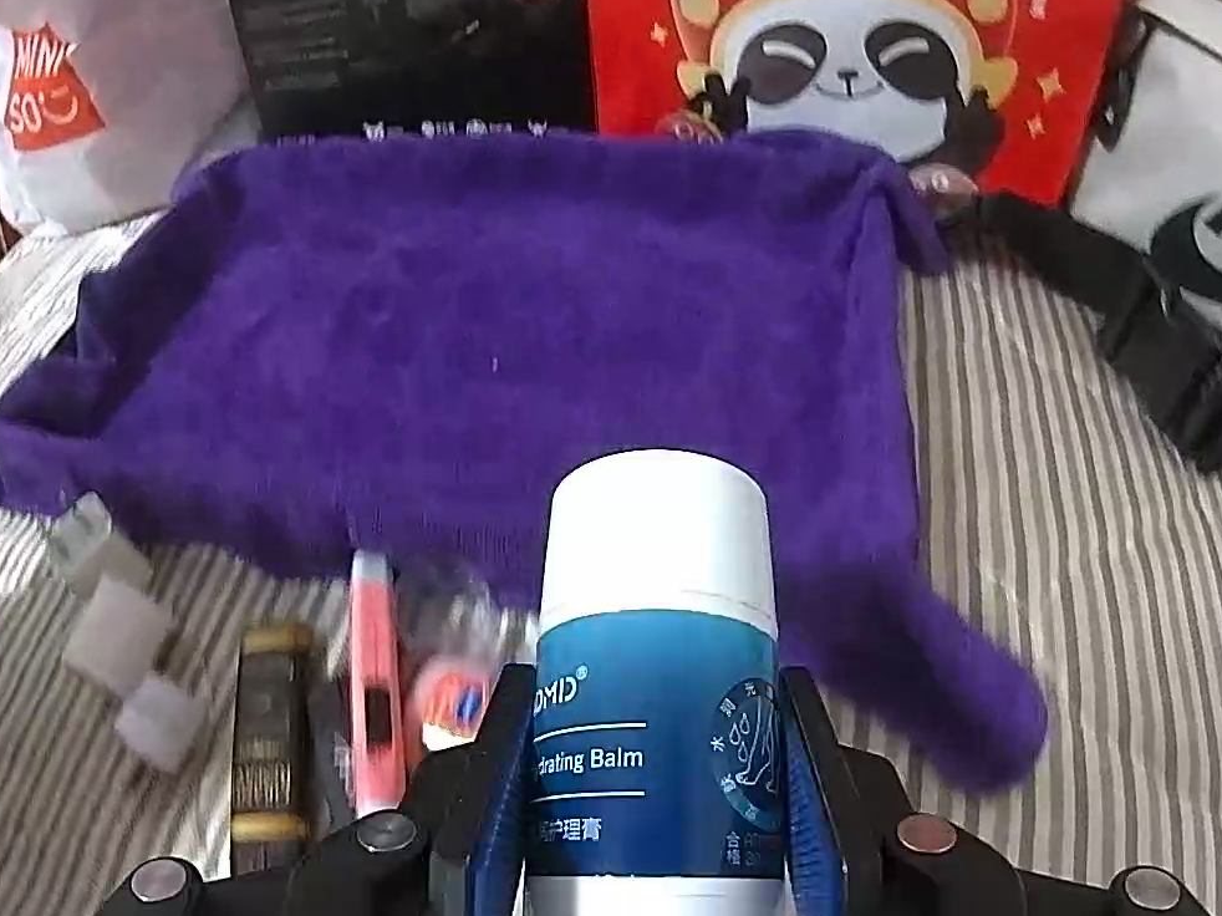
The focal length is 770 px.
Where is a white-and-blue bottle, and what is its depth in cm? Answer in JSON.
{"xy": [657, 778], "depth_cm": 8.8}
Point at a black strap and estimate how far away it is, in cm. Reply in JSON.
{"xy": [1203, 396], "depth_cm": 22.6}
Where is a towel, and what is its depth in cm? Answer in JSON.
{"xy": [354, 345], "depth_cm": 27.9}
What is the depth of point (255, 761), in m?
0.172
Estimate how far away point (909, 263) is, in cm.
30.3
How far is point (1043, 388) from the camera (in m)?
0.265
